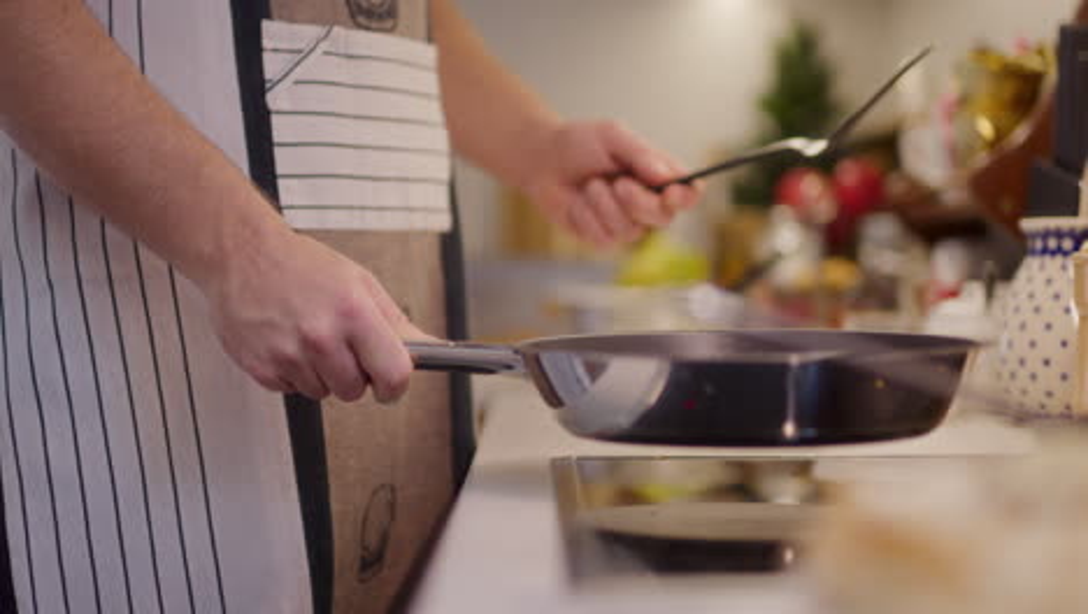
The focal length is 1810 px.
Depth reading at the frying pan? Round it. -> It's 1.2 metres away.
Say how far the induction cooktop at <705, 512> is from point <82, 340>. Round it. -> It's about 0.6 metres.
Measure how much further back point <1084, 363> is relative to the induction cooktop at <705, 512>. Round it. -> 0.3 metres.
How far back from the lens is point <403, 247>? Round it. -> 1.7 metres from the camera.
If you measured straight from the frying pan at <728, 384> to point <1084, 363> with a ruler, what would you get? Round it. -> Just about 0.5 metres.
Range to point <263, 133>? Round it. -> Roughly 1.5 metres from the viewpoint.
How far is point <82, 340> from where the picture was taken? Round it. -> Point <82, 340> sits about 1.5 metres away.
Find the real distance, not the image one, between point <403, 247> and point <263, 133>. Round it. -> approx 0.2 metres
